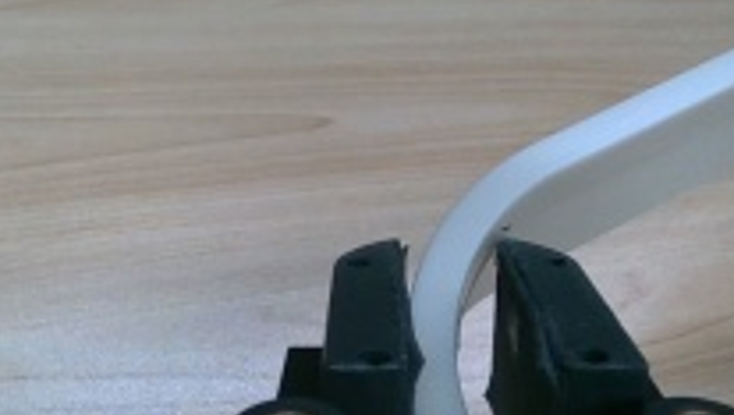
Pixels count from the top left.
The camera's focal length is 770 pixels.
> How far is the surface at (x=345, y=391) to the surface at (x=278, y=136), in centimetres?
Around 14.3 cm.
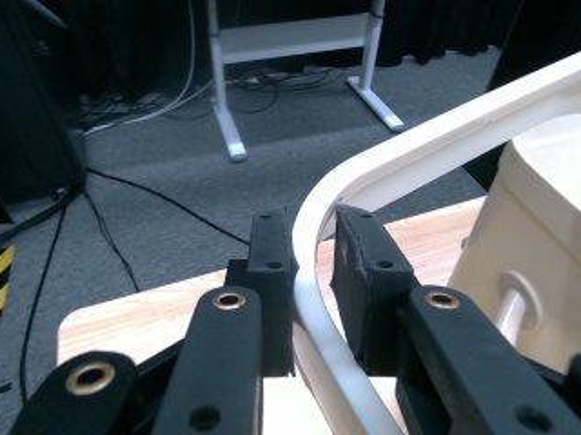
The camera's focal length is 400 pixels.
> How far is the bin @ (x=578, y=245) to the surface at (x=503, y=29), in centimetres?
Around 272.1 cm.
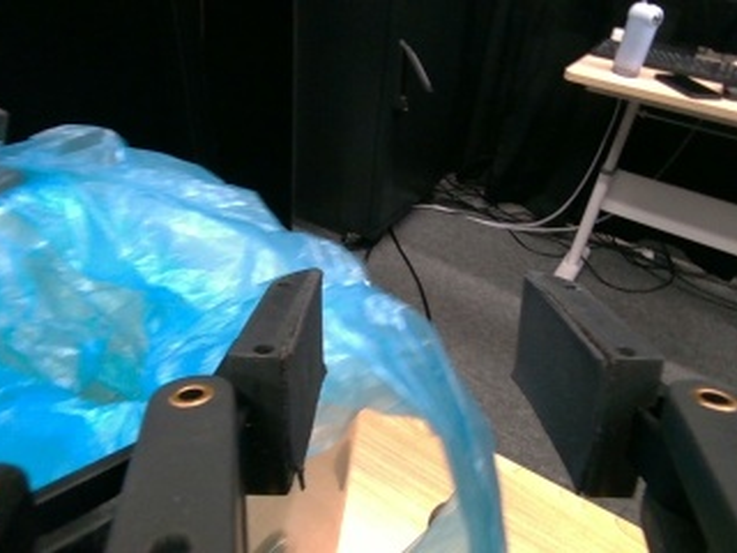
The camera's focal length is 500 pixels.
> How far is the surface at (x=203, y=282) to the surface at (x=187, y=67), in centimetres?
Around 133.1 cm.
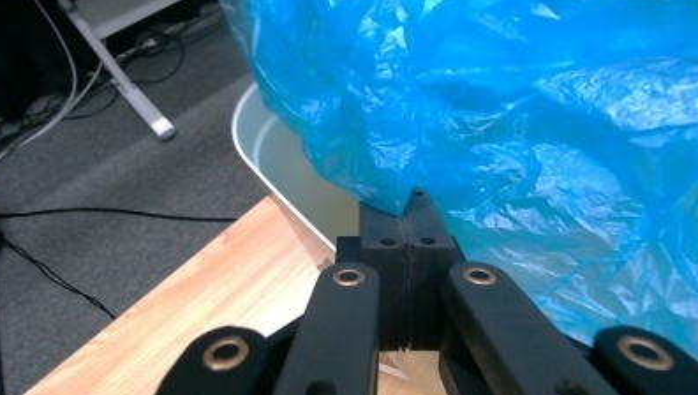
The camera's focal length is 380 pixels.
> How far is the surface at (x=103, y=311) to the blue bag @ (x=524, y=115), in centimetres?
Around 129.5 cm.
